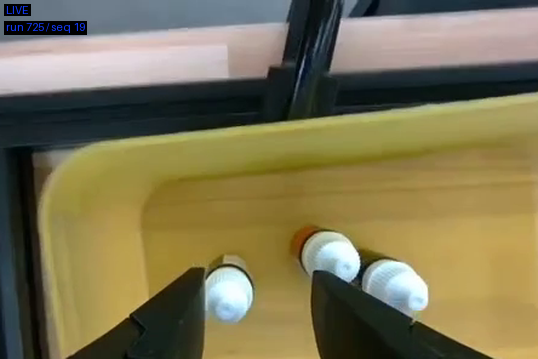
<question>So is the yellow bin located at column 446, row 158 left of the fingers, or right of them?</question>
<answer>Right, I think.</answer>
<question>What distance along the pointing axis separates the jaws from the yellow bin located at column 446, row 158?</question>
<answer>6.6 cm along the approach axis.</answer>
